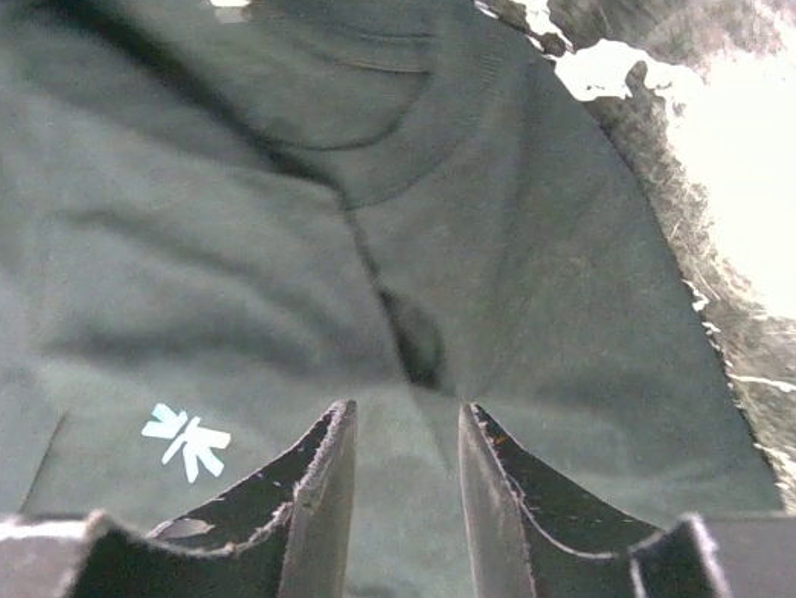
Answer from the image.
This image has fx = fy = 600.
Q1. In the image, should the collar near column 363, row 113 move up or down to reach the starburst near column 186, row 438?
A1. Down

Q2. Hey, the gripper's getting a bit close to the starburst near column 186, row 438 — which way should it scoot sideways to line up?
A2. Left

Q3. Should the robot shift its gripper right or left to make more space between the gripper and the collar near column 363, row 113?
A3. Right

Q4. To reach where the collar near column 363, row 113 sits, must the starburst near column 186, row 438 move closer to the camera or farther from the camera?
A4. Closer

